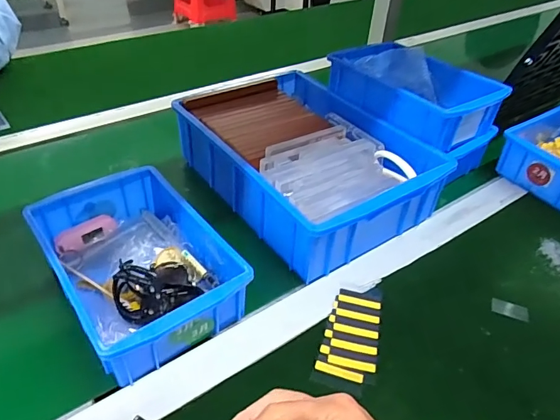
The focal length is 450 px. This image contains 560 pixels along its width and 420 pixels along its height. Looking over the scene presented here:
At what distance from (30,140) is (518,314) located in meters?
0.652

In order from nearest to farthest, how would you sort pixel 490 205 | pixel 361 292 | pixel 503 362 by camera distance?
1. pixel 503 362
2. pixel 361 292
3. pixel 490 205

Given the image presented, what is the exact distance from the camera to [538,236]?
20.33 inches

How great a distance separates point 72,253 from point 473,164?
0.508 metres

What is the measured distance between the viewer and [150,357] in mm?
352

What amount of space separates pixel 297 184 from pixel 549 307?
0.901 ft

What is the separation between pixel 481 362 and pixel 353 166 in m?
0.221

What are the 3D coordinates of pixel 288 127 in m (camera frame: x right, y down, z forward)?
(0.011, -0.108, 0.586)

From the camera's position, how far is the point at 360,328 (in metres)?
0.407

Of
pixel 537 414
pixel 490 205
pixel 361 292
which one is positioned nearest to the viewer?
pixel 537 414

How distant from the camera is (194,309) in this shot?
348 mm

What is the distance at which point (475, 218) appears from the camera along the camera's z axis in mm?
525

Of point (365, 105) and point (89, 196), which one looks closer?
point (89, 196)

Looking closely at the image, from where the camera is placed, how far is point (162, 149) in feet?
2.024

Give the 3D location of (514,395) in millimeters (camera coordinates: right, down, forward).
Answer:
(190, 150, 363)

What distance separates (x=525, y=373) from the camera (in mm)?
376

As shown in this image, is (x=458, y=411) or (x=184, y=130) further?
(x=184, y=130)

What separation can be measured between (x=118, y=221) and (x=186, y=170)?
14.3 cm

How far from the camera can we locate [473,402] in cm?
36.0

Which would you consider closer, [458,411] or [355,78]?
[458,411]

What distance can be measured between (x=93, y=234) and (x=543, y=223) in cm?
51.5

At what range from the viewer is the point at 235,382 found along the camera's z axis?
0.364 m

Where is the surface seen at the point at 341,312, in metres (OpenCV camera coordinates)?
(0.057, 0.096, 0.418)
